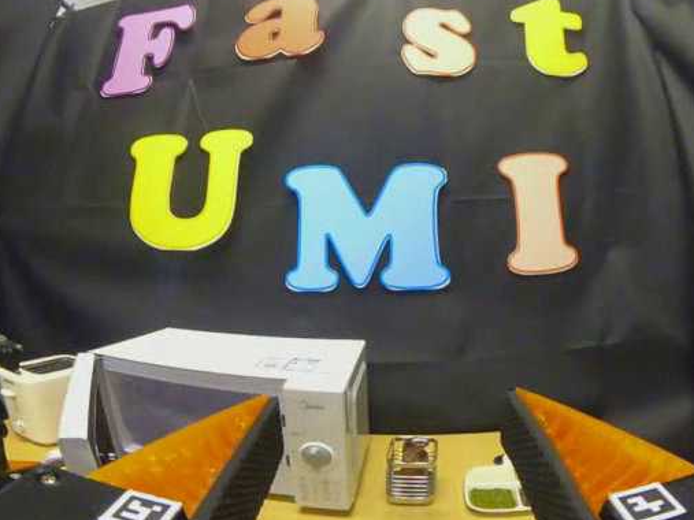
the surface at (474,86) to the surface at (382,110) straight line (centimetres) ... 23.3
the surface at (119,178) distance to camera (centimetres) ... 97.7
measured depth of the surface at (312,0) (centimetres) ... 98.4
